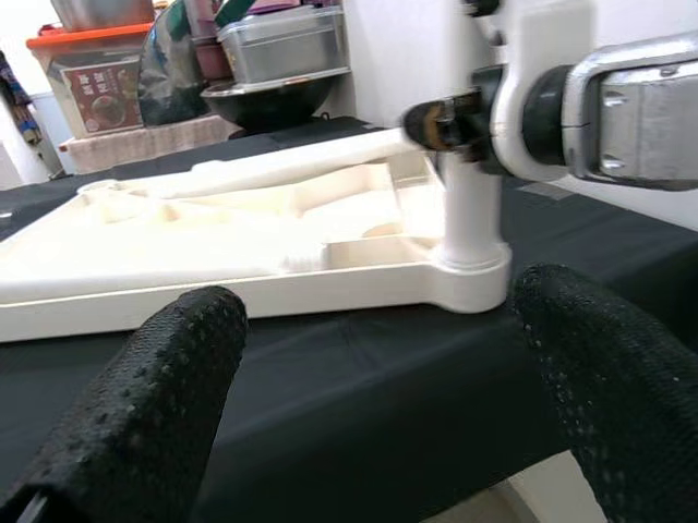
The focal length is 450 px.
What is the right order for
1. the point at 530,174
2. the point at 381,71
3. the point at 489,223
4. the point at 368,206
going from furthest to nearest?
the point at 381,71
the point at 368,206
the point at 489,223
the point at 530,174

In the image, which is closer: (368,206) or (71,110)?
(368,206)

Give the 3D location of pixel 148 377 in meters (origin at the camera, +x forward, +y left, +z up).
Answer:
(0.063, 0.030, -0.017)

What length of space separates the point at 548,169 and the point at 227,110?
91.3 cm

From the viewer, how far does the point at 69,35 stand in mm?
1058

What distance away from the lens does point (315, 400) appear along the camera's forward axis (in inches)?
9.41

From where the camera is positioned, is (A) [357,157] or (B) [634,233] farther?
(A) [357,157]

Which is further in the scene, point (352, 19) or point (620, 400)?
point (352, 19)

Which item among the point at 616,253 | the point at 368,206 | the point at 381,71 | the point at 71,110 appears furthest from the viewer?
the point at 71,110

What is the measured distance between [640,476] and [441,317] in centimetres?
22.5

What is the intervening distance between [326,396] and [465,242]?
0.405 feet

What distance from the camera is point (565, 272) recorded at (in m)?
0.088

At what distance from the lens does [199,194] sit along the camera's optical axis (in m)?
0.497

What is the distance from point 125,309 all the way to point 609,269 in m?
0.349

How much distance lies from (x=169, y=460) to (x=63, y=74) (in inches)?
52.28

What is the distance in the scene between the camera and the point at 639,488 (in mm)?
63

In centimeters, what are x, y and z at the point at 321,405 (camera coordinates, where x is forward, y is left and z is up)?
(23.6, 1.9, -7.9)

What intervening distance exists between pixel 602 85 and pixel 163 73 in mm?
1218

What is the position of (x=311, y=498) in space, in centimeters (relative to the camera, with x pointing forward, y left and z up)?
(22.6, 2.3, -12.4)

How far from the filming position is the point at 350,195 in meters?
0.499

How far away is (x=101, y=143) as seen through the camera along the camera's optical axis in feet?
3.776

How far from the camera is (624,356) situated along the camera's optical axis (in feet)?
0.220

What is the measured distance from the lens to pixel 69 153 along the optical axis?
1.138 m
